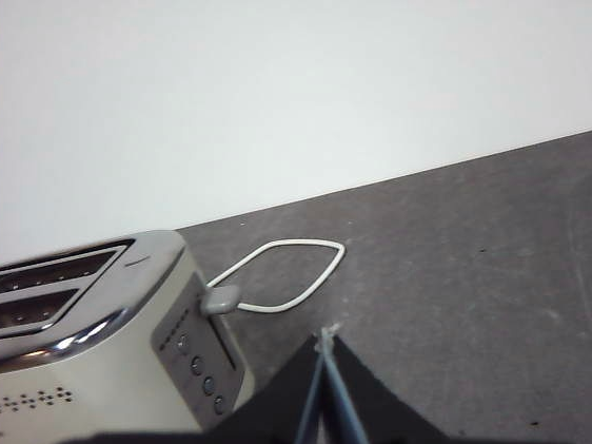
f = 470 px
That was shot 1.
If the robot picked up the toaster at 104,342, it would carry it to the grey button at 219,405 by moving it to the right in the frame.
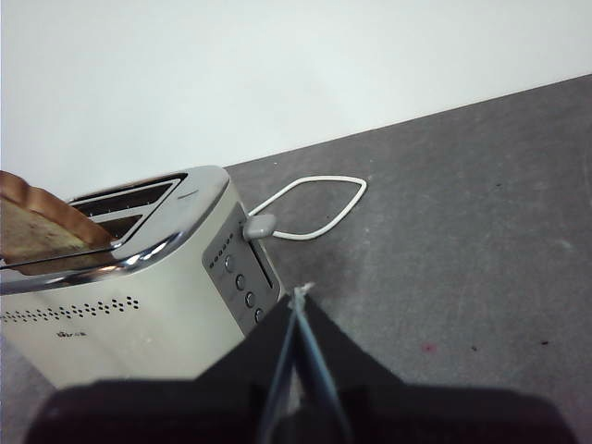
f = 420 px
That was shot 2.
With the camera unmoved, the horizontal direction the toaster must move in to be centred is right.
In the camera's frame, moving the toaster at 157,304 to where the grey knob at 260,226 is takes 69 mm right, 57 mm up and 58 mm forward.
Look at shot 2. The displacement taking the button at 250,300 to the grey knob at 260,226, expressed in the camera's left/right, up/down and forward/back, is 9 mm right, 65 mm up and 1 mm back.
